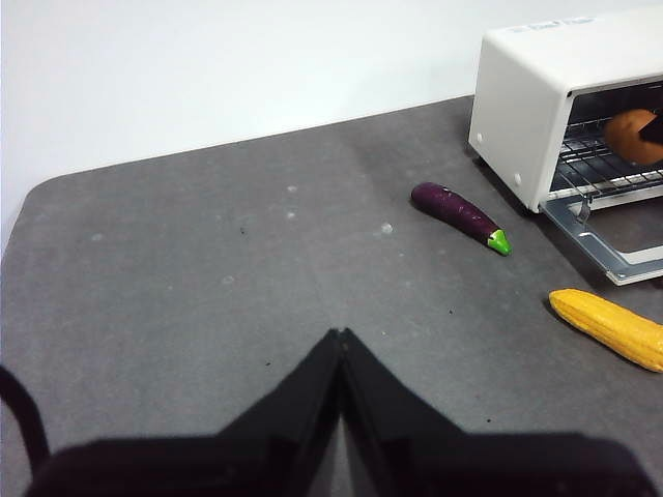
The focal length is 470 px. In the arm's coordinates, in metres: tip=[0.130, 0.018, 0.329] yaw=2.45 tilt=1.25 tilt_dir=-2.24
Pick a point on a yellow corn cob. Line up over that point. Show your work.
Yellow corn cob: pixel (629, 333)
Going straight down, the gripper lands: below the picture
Offset right in the picture ≈ 0.267 m
Offset up in the picture ≈ 0.228 m
Picture right, in the arm's axes = (cos(yaw), sin(yaw)) = (cos(2.45), sin(2.45)) = (-0.770, 0.638)
Picture up, in the arm's axes = (-sin(yaw), cos(yaw)) = (-0.638, -0.770)
Move = offset right × picture right + offset up × picture up = 0.267 × (-0.770, 0.638) + 0.228 × (-0.638, -0.770) = (-0.351, -0.005) m
New position = tip + move = (0.130, 0.018) + (-0.351, -0.005) = (-0.221, 0.013) m
Distance to move = √((-0.351)² + (-0.005)²) = 0.351 m
Already lined up (within 0.02 m)? 0.351 ≥ 0.02, so no
